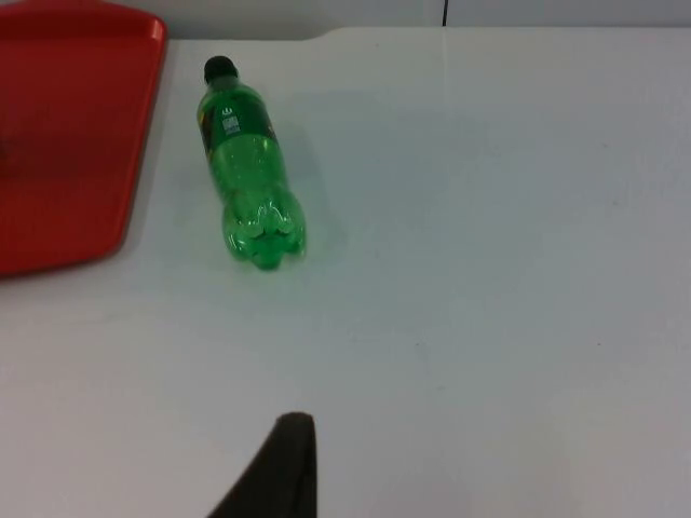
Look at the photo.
How wide does the hand have to open to take the bottle at pixel (262, 213)?
Options: 5.7 centimetres | 1.5 centimetres | 2.9 centimetres
Answer:
5.7 centimetres
